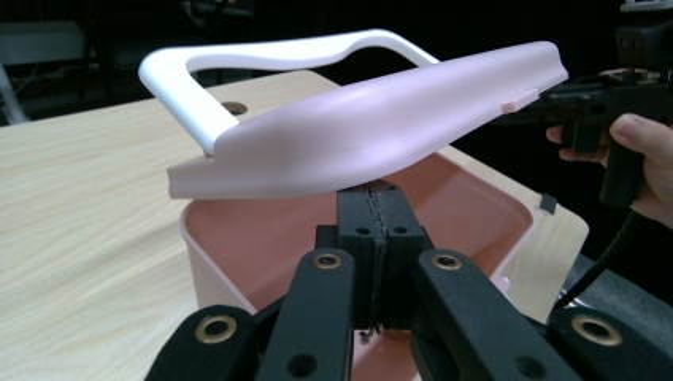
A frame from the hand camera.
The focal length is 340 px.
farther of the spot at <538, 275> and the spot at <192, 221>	spot at <538, 275>
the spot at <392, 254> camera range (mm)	78
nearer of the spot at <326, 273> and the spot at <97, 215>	spot at <326, 273>
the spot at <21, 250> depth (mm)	302
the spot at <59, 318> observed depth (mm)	263
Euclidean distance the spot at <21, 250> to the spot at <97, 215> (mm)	64
